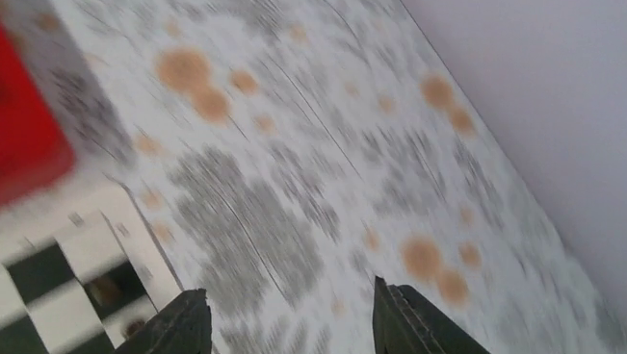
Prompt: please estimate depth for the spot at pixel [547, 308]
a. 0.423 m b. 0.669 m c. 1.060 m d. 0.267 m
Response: a. 0.423 m

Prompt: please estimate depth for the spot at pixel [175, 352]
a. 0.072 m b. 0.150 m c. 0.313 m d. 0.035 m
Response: a. 0.072 m

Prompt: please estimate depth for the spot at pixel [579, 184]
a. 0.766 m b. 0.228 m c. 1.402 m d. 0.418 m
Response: d. 0.418 m

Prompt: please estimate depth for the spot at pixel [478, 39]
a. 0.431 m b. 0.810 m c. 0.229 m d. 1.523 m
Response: a. 0.431 m

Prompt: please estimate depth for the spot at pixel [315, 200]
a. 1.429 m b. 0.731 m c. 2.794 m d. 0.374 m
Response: d. 0.374 m

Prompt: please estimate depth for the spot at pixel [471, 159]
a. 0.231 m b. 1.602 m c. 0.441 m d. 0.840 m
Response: c. 0.441 m

